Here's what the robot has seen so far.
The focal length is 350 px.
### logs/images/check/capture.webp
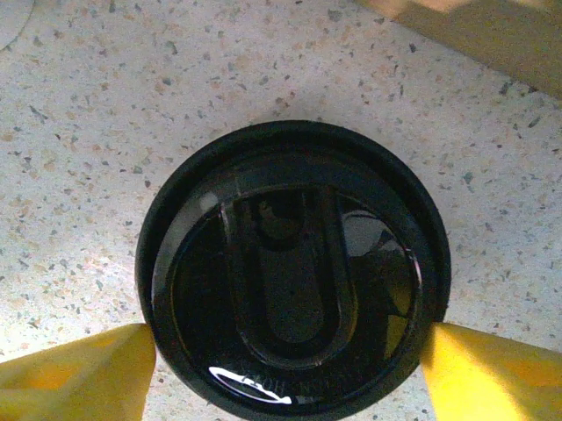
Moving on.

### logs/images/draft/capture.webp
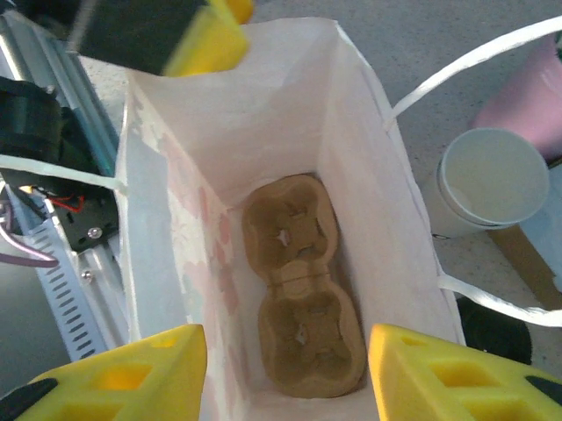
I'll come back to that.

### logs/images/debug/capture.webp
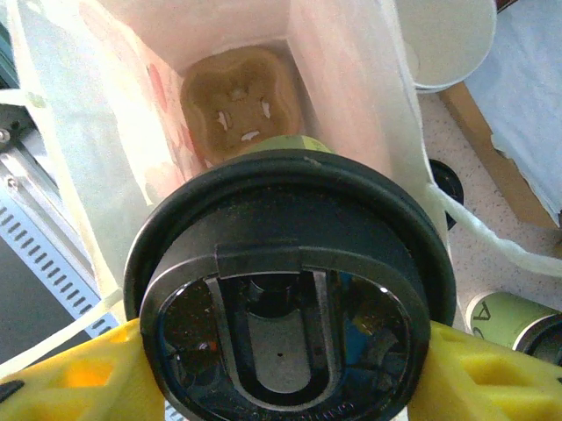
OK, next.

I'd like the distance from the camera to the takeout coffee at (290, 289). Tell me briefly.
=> Roughly 7.6 cm.
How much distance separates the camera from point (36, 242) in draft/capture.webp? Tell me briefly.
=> Approximately 42.0 cm.
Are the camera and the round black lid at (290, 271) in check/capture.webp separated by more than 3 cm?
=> Yep.
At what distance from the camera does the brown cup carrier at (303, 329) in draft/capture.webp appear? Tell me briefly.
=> The depth is 36.9 cm.
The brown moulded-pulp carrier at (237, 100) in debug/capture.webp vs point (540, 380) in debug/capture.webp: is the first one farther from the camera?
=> Yep.
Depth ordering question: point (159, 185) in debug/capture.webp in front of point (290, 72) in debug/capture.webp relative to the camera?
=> Yep.
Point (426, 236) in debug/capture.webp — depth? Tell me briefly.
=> Roughly 8.5 cm from the viewpoint.
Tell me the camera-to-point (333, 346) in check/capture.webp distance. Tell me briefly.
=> 8.5 cm, roughly.
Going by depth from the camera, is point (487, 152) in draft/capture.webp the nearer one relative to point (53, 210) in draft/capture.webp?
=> Yep.
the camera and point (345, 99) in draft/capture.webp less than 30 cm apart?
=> Yep.
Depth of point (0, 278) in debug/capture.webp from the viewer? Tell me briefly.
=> Around 39.1 cm.
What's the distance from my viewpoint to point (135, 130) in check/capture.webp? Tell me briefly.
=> It's roughly 11.6 cm from the lens.
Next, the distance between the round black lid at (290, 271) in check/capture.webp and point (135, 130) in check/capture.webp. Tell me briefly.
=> Close to 7.5 cm.
